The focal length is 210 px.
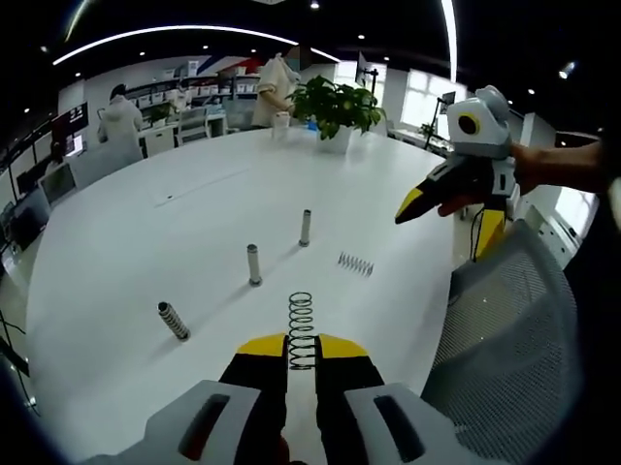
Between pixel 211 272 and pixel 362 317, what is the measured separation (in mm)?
205

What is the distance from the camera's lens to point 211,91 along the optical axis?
12.858 feet

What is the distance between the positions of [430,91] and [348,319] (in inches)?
237.53

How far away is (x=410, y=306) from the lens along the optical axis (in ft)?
0.789

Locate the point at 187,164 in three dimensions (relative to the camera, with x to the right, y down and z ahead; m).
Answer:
(-0.426, -0.280, 0.615)

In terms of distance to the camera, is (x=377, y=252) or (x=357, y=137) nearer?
(x=377, y=252)

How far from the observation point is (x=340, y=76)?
4542mm

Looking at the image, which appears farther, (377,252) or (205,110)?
(205,110)

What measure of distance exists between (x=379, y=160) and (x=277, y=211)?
647mm

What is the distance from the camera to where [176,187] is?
45.8 cm

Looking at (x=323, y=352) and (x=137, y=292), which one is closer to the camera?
(x=323, y=352)

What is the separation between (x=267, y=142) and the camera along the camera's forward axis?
34.84 inches

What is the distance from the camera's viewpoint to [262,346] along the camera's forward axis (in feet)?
0.292

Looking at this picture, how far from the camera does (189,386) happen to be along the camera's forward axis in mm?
139

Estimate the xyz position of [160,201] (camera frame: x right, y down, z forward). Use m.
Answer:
(-0.351, -0.098, 0.399)

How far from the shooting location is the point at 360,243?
33.7cm

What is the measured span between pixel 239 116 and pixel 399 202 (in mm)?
2394

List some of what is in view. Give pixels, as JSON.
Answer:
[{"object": "spring", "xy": [302, 325]}]
